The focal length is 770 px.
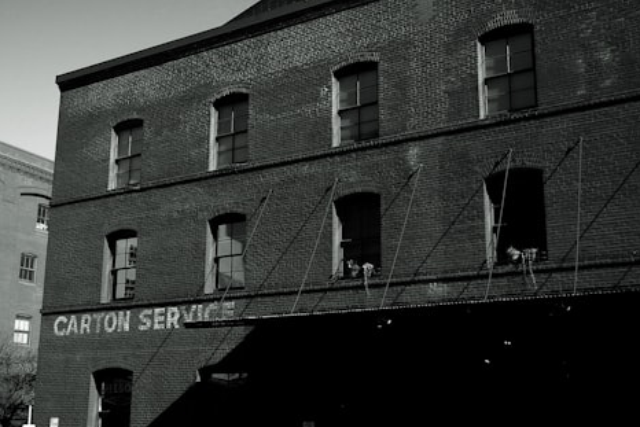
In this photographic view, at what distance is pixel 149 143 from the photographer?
24006mm

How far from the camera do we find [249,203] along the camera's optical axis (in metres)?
21.4

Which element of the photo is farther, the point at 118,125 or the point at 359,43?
the point at 118,125

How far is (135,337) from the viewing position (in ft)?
72.5

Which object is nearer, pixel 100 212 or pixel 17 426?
pixel 100 212

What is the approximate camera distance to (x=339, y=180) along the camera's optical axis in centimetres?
2002

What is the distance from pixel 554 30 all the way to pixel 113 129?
13968 millimetres

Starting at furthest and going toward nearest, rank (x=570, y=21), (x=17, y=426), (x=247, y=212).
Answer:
(x=17, y=426), (x=247, y=212), (x=570, y=21)

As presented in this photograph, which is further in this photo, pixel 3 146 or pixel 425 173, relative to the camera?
pixel 3 146

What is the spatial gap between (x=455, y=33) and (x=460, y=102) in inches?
73.3

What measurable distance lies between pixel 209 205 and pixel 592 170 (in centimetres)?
1047

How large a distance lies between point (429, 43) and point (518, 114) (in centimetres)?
332

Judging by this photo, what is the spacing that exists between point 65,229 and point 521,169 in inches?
579

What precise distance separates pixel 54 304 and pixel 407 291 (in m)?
12.0

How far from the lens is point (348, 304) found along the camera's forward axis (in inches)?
746

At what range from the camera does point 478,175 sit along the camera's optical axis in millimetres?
18071

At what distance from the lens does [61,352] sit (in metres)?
23.4

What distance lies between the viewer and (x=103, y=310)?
22959mm

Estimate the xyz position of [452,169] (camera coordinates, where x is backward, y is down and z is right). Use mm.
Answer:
(-18457, -1032, 3142)

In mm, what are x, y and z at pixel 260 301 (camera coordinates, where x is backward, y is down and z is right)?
(-20333, 2346, -1598)

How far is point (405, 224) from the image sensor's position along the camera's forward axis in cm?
1873

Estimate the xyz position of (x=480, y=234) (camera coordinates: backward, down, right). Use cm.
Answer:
(-1768, 48, 365)

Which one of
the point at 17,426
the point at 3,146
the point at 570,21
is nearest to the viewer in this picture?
the point at 570,21
